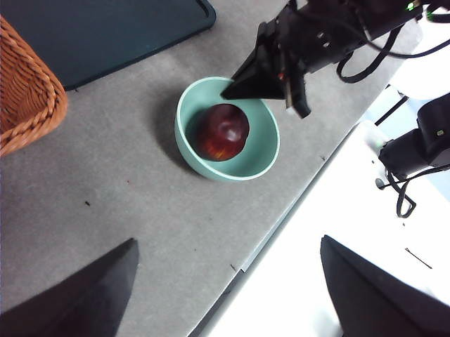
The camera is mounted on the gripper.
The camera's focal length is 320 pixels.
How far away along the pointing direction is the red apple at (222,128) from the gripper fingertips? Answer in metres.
0.219 m
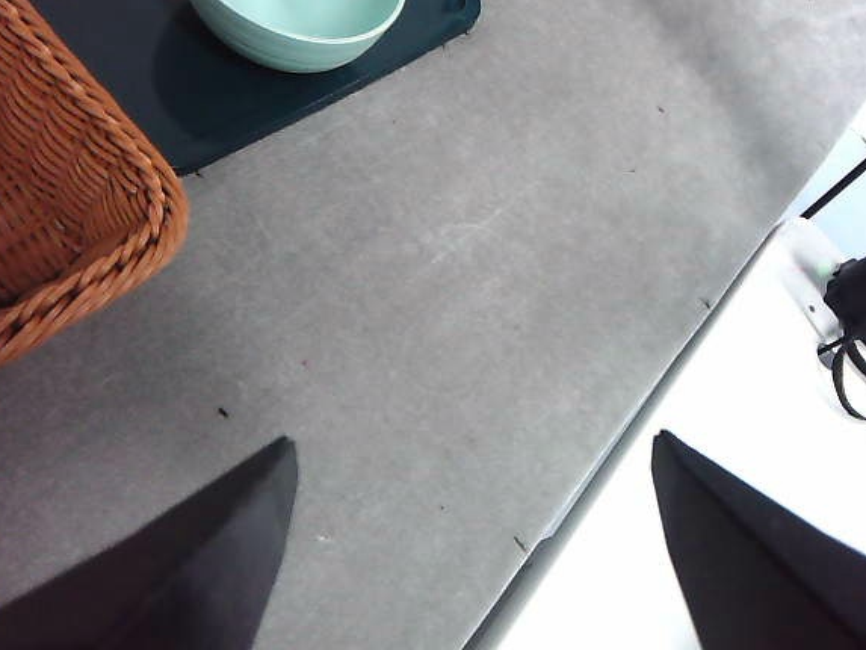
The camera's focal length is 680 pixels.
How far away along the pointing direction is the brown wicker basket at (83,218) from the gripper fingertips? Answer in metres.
0.180 m
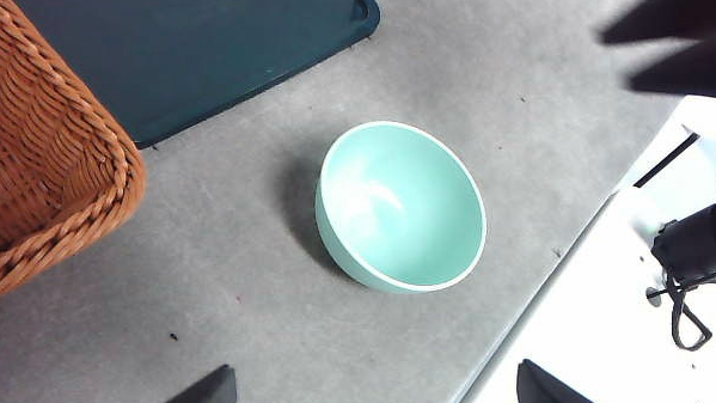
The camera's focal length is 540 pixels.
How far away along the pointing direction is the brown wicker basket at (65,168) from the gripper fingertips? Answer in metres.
0.177 m
